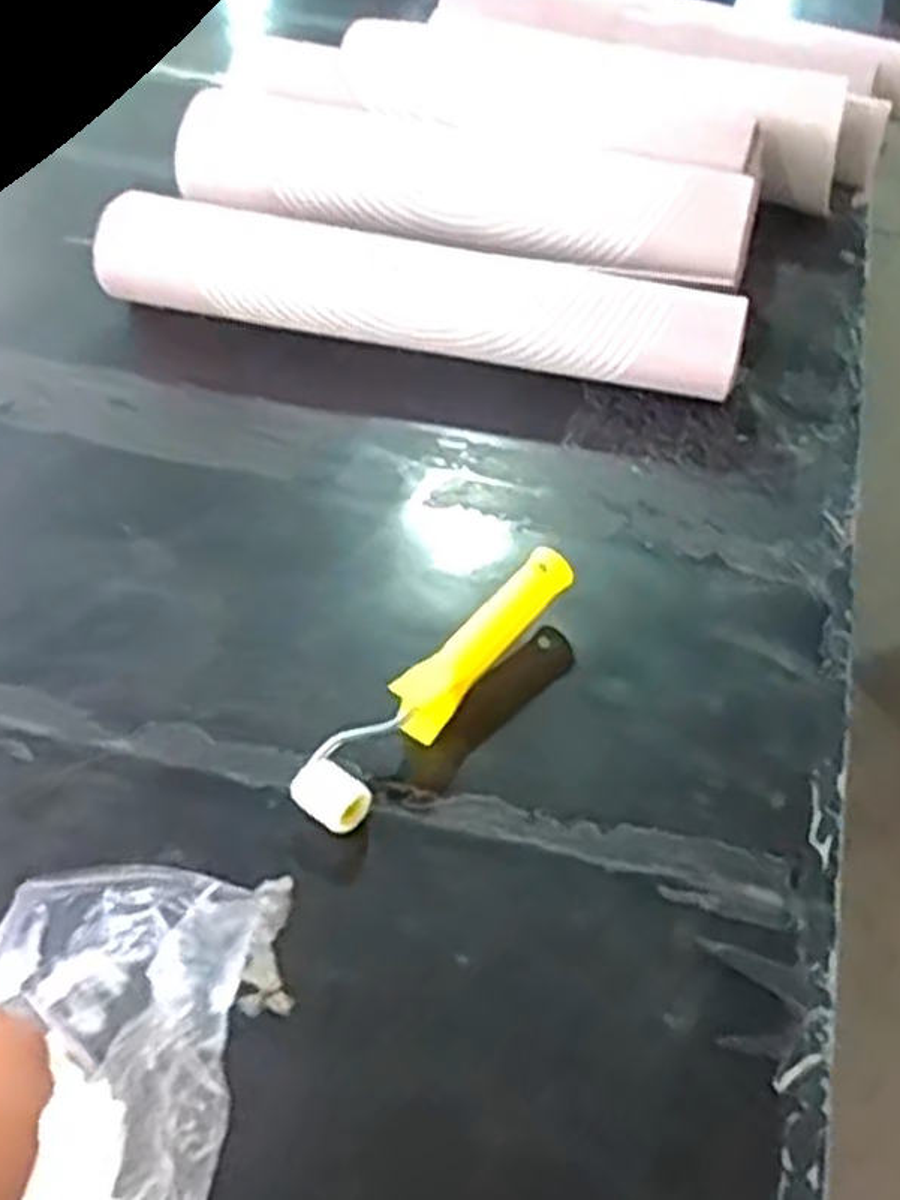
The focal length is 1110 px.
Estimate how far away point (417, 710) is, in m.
0.58
